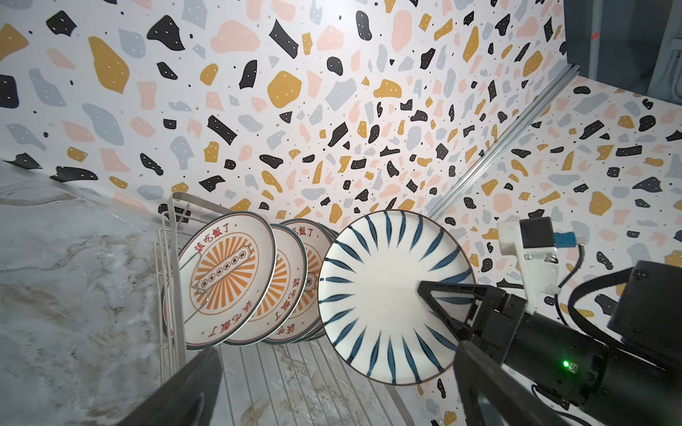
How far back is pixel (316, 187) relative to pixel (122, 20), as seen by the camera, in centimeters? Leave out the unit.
28.4

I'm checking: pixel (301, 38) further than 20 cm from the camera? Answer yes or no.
yes

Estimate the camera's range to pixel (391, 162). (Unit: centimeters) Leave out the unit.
66.7

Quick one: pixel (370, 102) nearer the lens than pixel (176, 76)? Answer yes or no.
no

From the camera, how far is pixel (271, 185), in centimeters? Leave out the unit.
55.7

